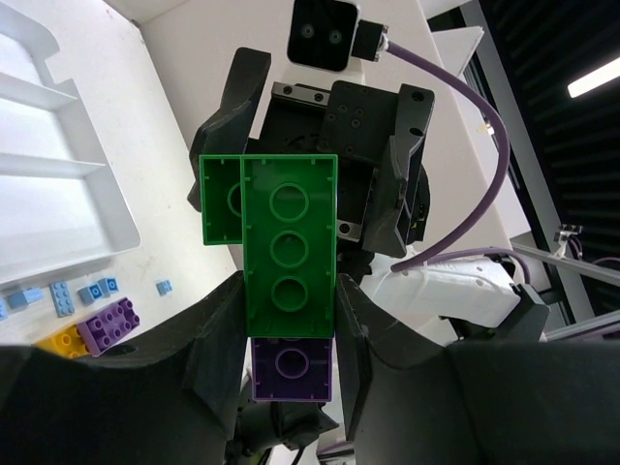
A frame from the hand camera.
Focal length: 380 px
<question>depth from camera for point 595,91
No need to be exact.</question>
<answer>9 ft</answer>
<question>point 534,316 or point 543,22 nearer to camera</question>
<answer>point 534,316</answer>
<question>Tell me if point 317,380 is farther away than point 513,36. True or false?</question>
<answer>false</answer>
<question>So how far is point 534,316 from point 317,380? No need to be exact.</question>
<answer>1 ft</answer>
